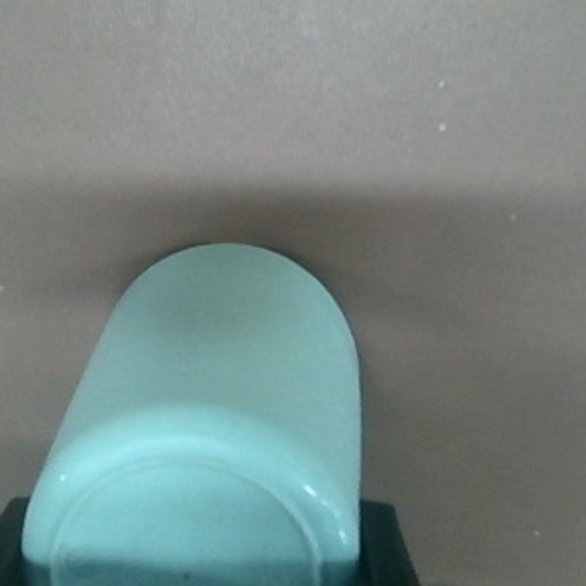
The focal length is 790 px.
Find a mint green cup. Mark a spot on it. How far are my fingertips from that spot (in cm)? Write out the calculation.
Where the fingertips would meet: pixel (206, 542), depth ≈ 16.4 cm
Mint green cup: pixel (193, 522), depth ≈ 12.2 cm
Ahead = object depth - fingertip depth = 12.2 - 16.4 = -4.2 cm
Right of the fingertips ≈ 0.1 cm
Down from the fingertips ≈ -1.8 cm
Straight-line distance = sqrt(ahead^2 + right^2 + down^2) = sqrt((-4.2)^2 + 0.1^2 + (-1.8)^2) = 4.6 cm
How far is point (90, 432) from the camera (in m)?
0.13
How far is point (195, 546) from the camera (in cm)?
12.3
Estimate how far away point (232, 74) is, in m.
0.19
